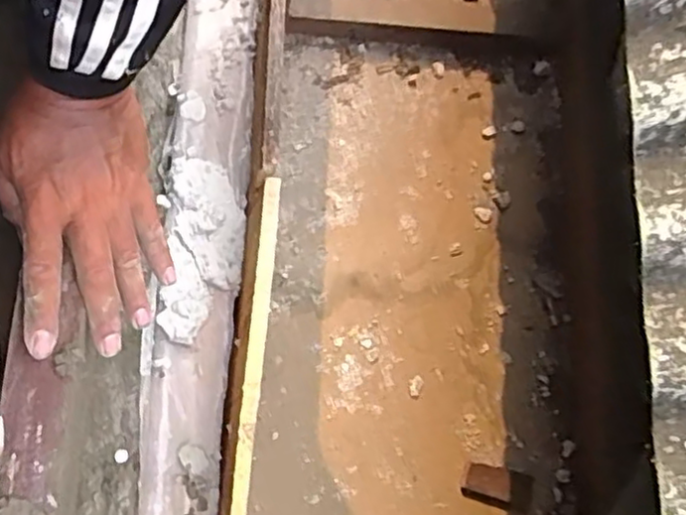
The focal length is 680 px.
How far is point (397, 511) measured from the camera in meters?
0.831

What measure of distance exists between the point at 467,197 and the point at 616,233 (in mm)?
187

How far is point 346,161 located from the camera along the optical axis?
0.952 metres

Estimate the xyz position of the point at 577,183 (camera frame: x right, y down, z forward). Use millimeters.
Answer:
(295, -94, 1006)

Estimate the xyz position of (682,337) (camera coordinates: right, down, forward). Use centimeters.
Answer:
(17.2, 4.5, 40.6)

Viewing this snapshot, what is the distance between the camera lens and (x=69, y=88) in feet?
1.308

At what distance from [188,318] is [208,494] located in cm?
14.2

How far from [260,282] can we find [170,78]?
23.7 centimetres

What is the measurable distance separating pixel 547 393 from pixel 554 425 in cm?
3.9

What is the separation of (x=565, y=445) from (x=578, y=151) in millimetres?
394

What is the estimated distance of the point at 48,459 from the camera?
38.9cm

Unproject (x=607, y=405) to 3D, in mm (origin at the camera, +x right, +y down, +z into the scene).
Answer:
(305, 183, 903)

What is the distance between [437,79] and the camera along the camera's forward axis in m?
1.017

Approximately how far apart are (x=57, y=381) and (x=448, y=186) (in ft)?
2.214

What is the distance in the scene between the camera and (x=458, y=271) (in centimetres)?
94.3

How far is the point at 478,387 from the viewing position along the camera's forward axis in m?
0.907

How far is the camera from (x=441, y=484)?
0.853 metres

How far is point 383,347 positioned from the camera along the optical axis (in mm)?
890
